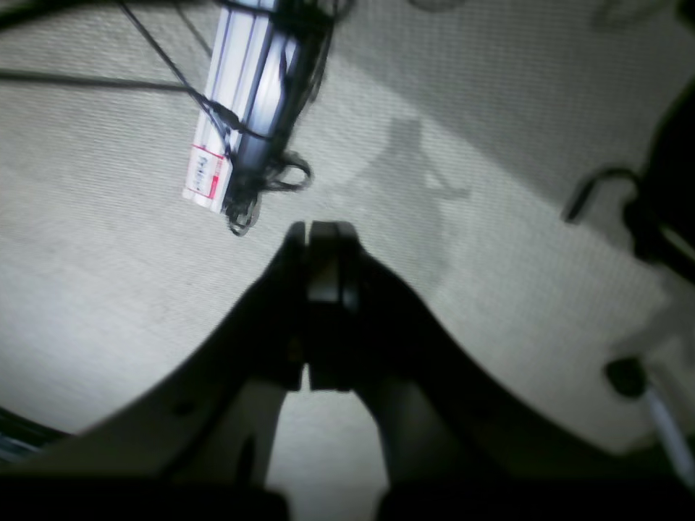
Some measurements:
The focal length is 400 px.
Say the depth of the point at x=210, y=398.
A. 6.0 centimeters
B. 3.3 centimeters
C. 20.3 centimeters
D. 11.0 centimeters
A. 6.0 centimeters
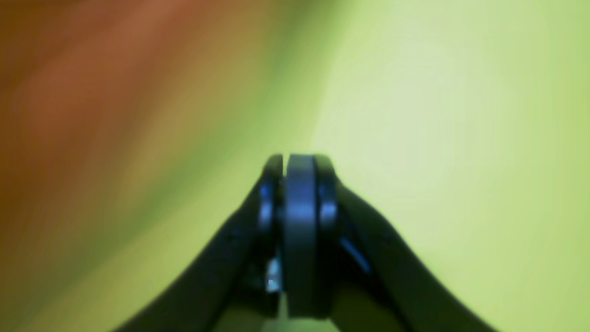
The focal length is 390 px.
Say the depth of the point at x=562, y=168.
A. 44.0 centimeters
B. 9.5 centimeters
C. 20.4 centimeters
C. 20.4 centimeters
